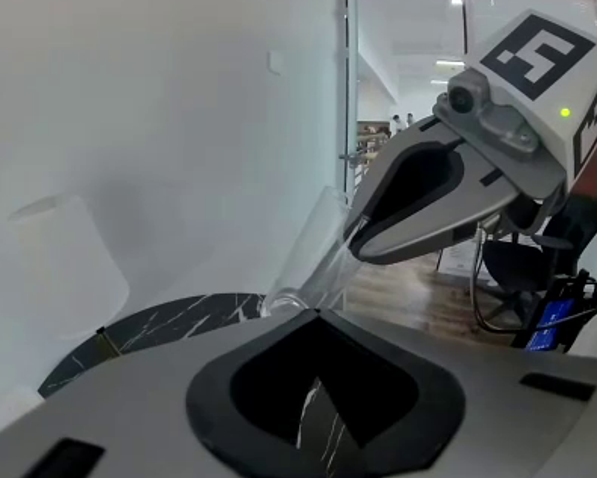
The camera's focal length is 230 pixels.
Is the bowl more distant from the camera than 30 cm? I can't answer that: there isn't a bowl in the photo.
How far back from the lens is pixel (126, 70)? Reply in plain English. The depth of pixel (126, 70) is 38 cm.
